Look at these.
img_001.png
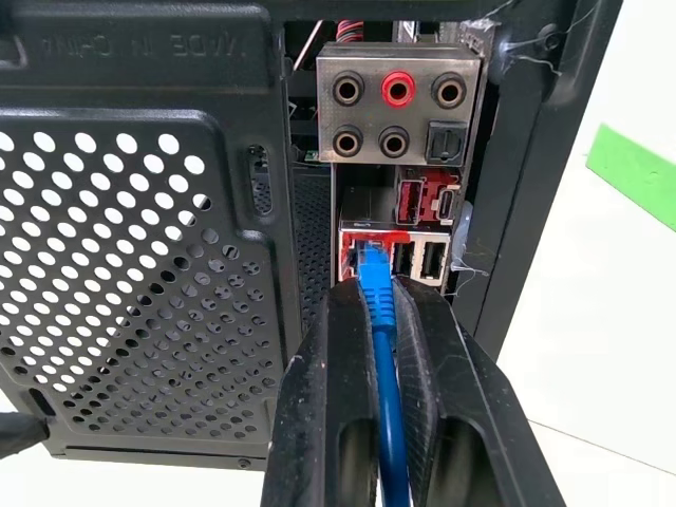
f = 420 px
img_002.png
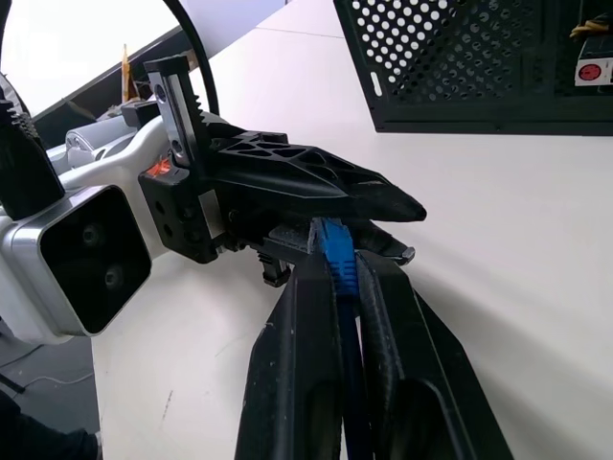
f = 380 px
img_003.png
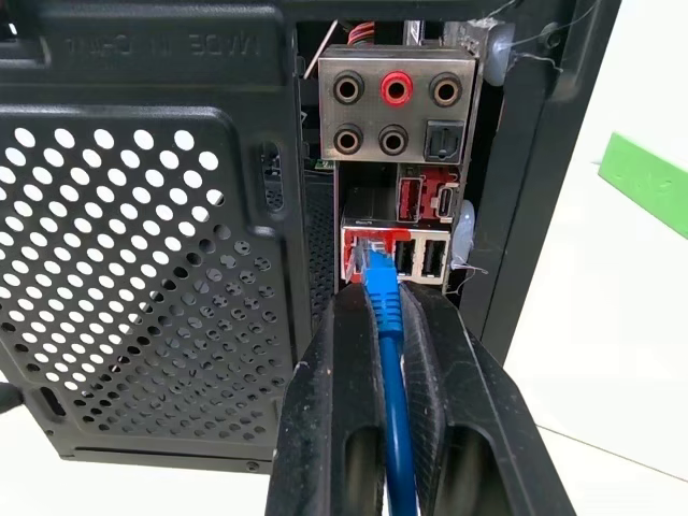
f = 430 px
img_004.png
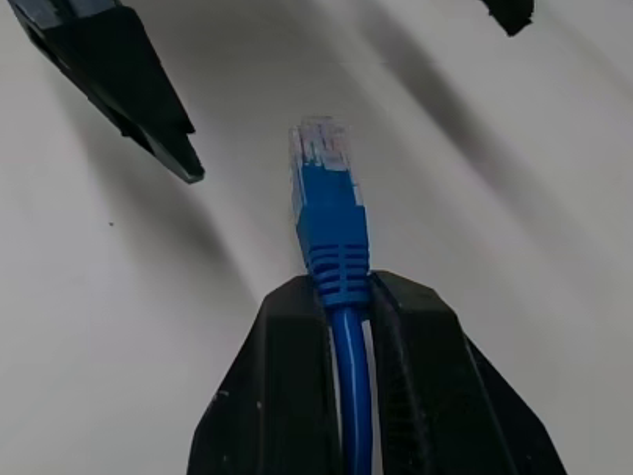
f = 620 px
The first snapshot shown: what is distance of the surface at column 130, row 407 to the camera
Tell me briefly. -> Roughly 16.6 cm.
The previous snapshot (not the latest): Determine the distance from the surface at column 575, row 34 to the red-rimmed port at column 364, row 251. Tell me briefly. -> Close to 7.3 cm.
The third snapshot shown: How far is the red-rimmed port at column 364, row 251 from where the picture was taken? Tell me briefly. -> Roughly 12.7 cm.
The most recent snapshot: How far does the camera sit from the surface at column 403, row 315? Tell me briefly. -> Somewhere near 7.9 cm.
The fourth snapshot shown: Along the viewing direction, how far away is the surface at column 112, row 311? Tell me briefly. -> Somewhere near 12.9 cm.
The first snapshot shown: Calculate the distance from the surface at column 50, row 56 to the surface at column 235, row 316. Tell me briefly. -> 8.3 cm or so.
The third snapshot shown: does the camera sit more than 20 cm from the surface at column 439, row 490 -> no
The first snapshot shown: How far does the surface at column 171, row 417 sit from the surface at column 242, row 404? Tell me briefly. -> Straight line: 3.3 cm.
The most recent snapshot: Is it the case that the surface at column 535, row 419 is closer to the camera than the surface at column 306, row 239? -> yes
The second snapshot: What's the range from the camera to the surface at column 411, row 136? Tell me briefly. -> The depth is 28.4 cm.
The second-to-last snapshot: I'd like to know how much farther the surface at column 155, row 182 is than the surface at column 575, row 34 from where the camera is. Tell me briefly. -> Roughly 2.1 cm farther from the camera.
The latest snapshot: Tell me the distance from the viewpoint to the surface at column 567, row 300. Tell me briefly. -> Looks like 15.4 cm.
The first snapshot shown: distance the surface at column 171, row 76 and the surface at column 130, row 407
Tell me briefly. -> I get 13.4 cm.
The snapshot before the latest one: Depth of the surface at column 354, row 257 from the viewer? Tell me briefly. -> Estimated at 13.0 cm.
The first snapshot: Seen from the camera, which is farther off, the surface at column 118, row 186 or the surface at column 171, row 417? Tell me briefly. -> Probably the surface at column 171, row 417.
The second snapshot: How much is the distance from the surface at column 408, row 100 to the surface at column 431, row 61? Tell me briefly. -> Around 3.3 cm, point to point.
